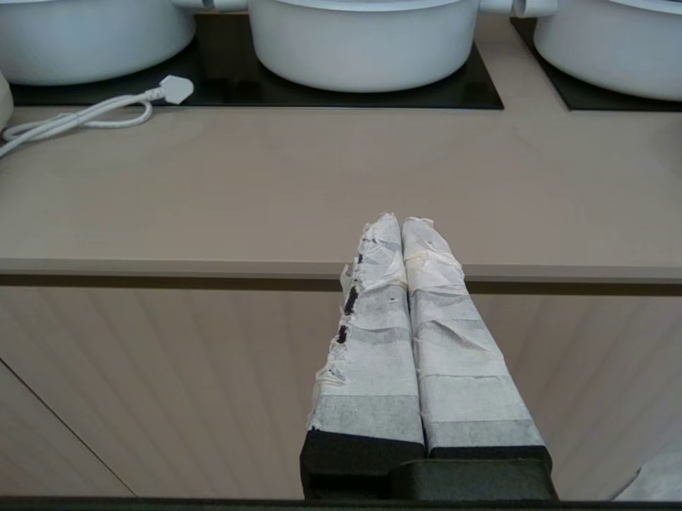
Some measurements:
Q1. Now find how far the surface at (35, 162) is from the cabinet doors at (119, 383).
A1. It's about 253 millimetres.

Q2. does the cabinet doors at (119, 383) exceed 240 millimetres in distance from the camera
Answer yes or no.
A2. Yes

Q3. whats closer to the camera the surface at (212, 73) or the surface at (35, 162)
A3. The surface at (35, 162) is closer to the camera.

